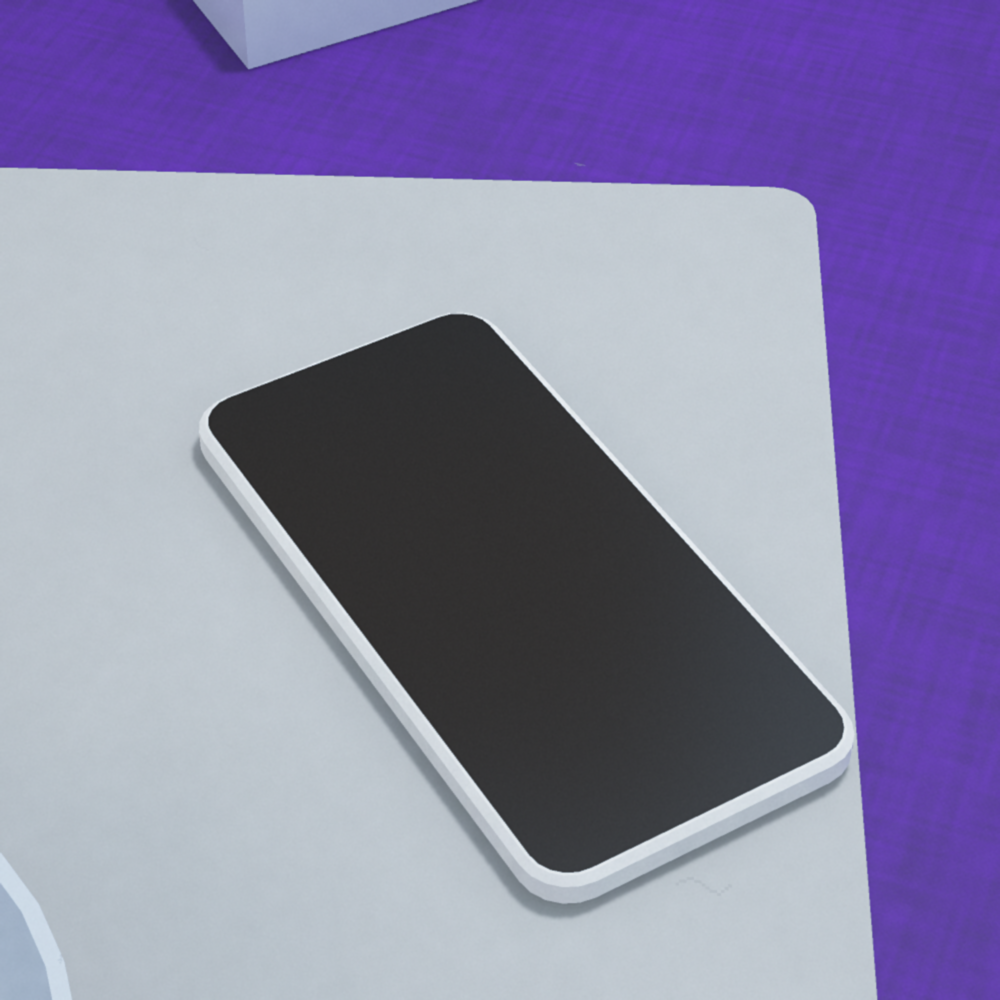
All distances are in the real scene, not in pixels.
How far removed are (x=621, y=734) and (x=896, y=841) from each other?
5.6cm

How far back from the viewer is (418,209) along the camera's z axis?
623 mm

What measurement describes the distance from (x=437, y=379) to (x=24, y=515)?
0.310 ft

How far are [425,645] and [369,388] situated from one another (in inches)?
3.04

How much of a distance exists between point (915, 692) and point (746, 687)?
0.119 ft

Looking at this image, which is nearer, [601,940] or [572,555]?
[601,940]

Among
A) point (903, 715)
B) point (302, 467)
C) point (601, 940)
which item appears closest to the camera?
point (601, 940)

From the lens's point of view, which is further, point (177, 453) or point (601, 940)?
point (177, 453)

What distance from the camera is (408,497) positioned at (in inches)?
21.28

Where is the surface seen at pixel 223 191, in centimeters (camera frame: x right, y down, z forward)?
(-6.8, -7.5, 62.8)

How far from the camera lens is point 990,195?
0.628 m

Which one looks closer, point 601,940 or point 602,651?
point 601,940

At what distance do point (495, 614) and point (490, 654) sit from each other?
1.1 centimetres

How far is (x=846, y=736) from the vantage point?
1.623ft

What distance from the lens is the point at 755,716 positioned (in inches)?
19.59

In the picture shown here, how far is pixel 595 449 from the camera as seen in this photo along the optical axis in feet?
1.808

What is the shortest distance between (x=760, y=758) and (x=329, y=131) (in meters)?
0.230

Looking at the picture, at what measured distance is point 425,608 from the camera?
51.8cm

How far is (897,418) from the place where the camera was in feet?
1.873

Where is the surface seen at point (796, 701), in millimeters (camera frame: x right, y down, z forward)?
(58, 39, 500)

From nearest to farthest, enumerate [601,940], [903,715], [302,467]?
[601,940] → [903,715] → [302,467]

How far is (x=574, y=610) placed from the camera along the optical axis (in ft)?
1.698

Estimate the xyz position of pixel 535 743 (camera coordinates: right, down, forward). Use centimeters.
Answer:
(0.7, 4.7, 49.3)
